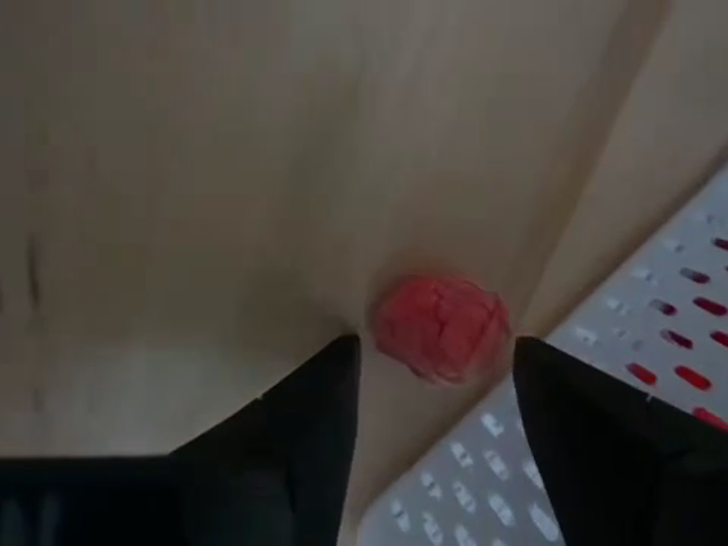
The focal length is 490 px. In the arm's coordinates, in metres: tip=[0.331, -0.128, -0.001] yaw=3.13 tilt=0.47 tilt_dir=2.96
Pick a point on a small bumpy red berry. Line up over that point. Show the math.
Small bumpy red berry: pixel (440, 326)
Spot straight below the gripper: (436, 363)
Error right in the picture ≈ -0.002 m
Error up in the picture ≈ 0.012 m
Picture right, in the arm's axes = (cos(yaw), sin(yaw)) = (cos(3.13), sin(3.13)) = (-1.000, 0.012)
Picture up, in the arm's axes = (-sin(yaw), cos(yaw)) = (-0.012, -1.000)
Move = error right × picture right + error up × picture up = -0.002 × (-1.000, 0.012) + 0.012 × (-0.012, -1.000) = (0.002, -0.012) m
Target = tip + move = (0.331, -0.128) + (0.002, -0.012) = (0.333, -0.140) m
Distance to move = √(0.002² + (-0.012)²) = 0.012 m
Lined up before moving (within 0.02 m)? 0.012 < 0.02, so yes
